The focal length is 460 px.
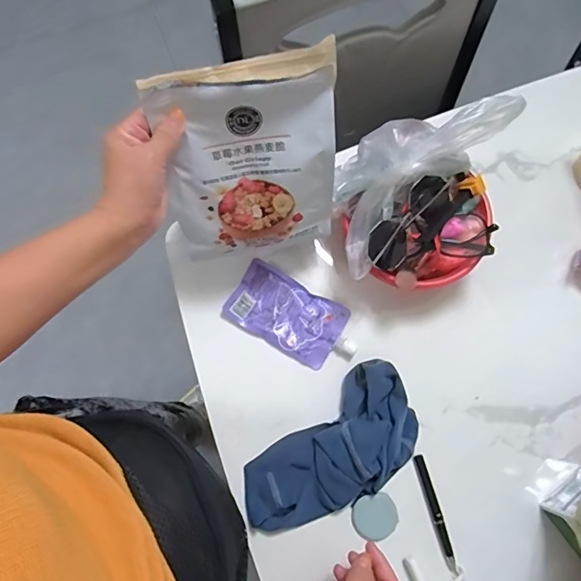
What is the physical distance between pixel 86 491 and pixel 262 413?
0.957 feet

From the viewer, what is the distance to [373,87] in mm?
719

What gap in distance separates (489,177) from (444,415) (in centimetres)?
33.7

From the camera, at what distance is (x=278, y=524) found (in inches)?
21.06

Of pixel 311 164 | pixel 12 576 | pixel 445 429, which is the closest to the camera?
pixel 12 576

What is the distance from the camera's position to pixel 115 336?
4.396 ft

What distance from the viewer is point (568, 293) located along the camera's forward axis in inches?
24.38

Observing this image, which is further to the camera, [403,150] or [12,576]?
[403,150]

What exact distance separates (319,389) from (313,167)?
0.275m

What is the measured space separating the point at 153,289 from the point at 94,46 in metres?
0.941

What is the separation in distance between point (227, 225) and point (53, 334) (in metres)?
0.971

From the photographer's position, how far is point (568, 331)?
0.610 m

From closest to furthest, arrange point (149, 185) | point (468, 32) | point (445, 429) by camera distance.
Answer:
1. point (149, 185)
2. point (445, 429)
3. point (468, 32)

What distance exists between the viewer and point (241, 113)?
1.384 ft

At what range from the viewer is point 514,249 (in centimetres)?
63.9

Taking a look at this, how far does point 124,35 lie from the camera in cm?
163.5

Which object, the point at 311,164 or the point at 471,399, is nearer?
the point at 311,164

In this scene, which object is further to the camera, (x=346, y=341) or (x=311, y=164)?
(x=346, y=341)

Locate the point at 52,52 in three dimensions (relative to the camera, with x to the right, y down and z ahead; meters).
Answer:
(-0.786, -0.786, 1.531)

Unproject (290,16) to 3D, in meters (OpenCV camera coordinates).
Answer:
(0.000, -0.335, 0.568)

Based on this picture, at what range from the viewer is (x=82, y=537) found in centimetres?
27.6

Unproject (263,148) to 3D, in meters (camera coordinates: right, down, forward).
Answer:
(-0.026, -0.138, 0.450)

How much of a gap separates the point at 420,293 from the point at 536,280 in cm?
15.3
